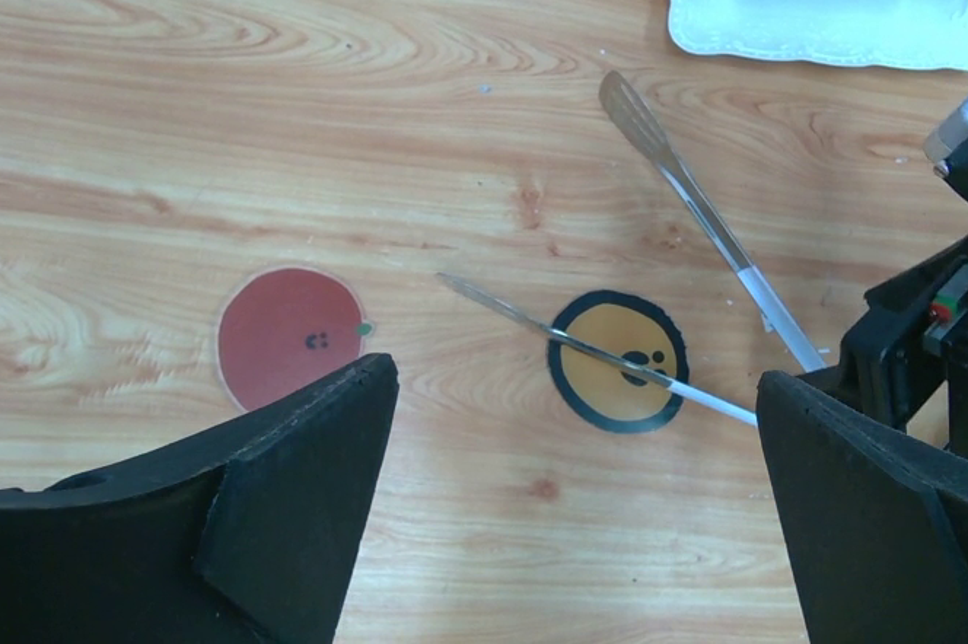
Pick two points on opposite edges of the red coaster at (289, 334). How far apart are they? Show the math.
Physical size ≈ 8.1 cm
Edge pixels: (218, 362), (354, 294)
Apparent size = √((354 - 218)² + (362 - 294)²) = 152 px
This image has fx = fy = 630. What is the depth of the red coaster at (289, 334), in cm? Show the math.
Distance from the camera = focal length × physical size / apparent size = 630 × 8.1 / 152 = 33.6 cm
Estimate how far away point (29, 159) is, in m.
0.35
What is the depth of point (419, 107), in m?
0.39
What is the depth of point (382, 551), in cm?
34.3
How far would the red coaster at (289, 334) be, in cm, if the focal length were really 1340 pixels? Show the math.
Distance from the camera = focal length × physical size / apparent size = 1340 × 8.1 / 152 = 71.4 cm
